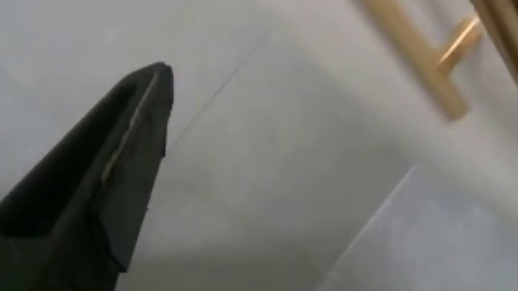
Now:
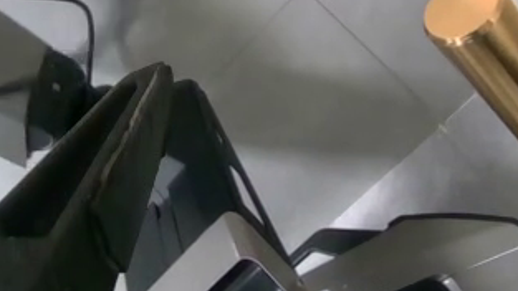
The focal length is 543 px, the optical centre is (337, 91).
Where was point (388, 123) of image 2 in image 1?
[271, 283]
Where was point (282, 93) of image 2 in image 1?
[146, 276]
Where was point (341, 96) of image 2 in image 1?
[215, 267]
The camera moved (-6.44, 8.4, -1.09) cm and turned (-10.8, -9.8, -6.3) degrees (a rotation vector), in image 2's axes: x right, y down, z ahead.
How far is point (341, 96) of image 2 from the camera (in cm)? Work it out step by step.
Match in image 1: (215, 267)
Lens distortion: small
With the camera's turn undone = (215, 267) rotated by (10.8, 9.8, 6.3) degrees = (301, 148)
Disparity in y = 148 - 96 = 52 px
Pixels from centre = 148 - 91 = 57 px
Depth = (focal length * move down - pixels from centre * move ahead) / disparity = (543 * 8.4 - 57 * (-1.09)) / 52 = (4561.2 - (-62.13)) / 52 = 4623.33 / 52 = 88.9 cm
